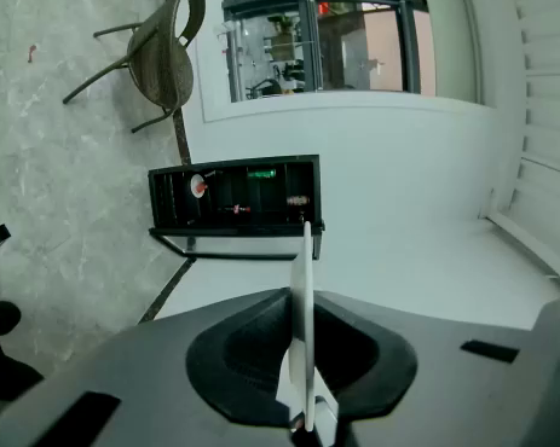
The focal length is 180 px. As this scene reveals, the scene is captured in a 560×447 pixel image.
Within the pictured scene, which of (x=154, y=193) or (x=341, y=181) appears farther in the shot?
(x=341, y=181)

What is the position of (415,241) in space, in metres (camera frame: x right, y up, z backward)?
(1.059, -0.161, -1.225)

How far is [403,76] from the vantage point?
0.99m

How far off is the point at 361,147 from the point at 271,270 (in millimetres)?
1011

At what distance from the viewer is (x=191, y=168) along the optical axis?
92.5cm

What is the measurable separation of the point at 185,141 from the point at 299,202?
97.9cm

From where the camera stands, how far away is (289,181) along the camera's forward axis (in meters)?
1.02

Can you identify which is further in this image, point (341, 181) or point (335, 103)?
point (341, 181)

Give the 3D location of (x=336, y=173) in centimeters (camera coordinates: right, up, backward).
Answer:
(39.0, 34.2, -117.6)

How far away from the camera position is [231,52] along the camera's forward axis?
3.483 ft

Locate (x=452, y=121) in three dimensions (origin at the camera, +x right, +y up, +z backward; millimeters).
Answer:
(1250, 712, -862)

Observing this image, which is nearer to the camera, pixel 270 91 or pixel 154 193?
pixel 154 193

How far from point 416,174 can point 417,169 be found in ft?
0.12

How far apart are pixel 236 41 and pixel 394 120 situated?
4.559 feet

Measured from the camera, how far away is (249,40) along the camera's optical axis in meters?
1.05

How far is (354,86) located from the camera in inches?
43.60

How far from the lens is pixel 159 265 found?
1114 millimetres

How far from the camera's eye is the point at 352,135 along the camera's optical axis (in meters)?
1.05

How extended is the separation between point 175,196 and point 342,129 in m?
1.20

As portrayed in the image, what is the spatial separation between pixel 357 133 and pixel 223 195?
39.26 inches

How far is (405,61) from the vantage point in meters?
0.90
